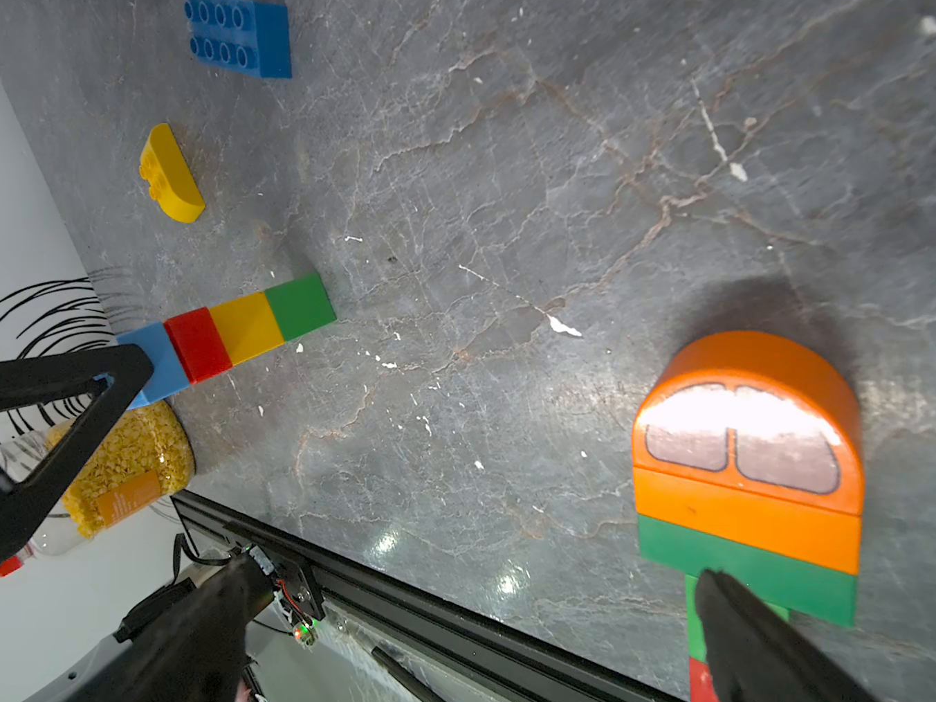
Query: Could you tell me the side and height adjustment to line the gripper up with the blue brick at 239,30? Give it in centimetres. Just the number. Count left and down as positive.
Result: 11.9, -11.1
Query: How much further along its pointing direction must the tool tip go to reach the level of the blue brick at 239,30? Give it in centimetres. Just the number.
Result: 20.8
